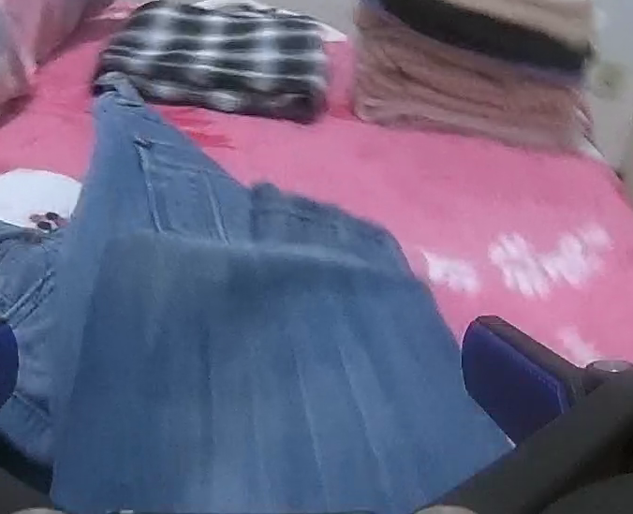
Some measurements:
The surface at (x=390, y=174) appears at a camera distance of 23.4in.
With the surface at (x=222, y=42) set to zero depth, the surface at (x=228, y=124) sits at -4.5in.
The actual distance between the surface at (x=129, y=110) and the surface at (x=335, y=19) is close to 51.2in.
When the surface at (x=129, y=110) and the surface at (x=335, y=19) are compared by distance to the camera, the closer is the surface at (x=129, y=110).
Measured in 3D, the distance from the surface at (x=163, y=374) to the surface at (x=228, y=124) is 17.0in.
